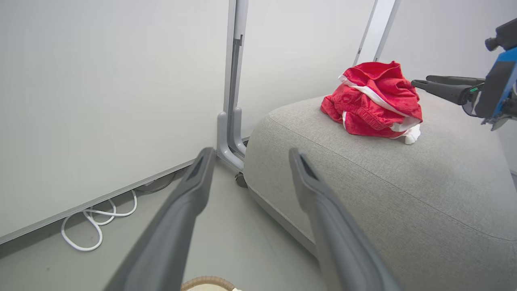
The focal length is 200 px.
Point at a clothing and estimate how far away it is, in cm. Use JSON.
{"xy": [374, 99], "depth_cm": 38.0}
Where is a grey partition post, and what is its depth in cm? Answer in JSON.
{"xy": [228, 118], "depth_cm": 76.6}
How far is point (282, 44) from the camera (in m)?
0.777
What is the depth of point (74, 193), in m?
0.471
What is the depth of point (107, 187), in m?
0.527
